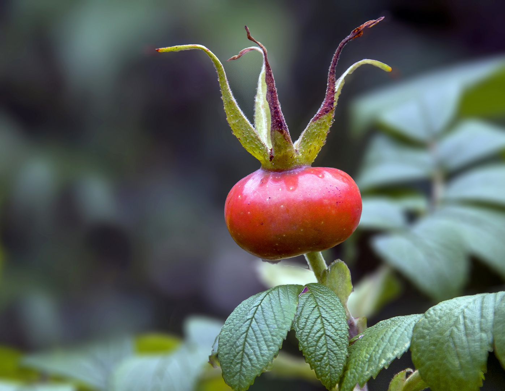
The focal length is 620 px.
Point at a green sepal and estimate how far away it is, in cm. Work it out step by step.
Position in the image: (231, 108)
Endpoints: (189, 44), (267, 162)
Size in pixels = √((267 − 189)² + (162 − 44)²) = 141 px
Real size ≈ 2.5 cm
Distance from the camera = focal length × real size ÷ size in pixels = 620 × 2.5 ÷ 141 = 11.0 cm
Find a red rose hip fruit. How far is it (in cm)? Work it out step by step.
Position in the image: (286, 169)
Endpoints: (245, 27), (294, 256)
Size in pixels = √((294 − 245)² + (256 − 27)²) = 234 px
Real size ≈ 4.1 cm
Distance from the camera = focal length × real size ÷ size in pixels = 620 × 4.1 ÷ 234 = 10.9 cm
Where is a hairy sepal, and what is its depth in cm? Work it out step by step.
Position in the image: (271, 117)
Endpoints: (246, 25), (284, 169)
Size in pixels = √((284 − 246)² + (169 − 25)²) = 149 px
Real size ≈ 2.7 cm
Distance from the camera = focal length × real size ÷ size in pixels = 620 × 2.7 ÷ 149 = 11.2 cm
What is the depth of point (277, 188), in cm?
10.7
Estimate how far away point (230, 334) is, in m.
0.105
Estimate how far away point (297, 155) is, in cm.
11.2
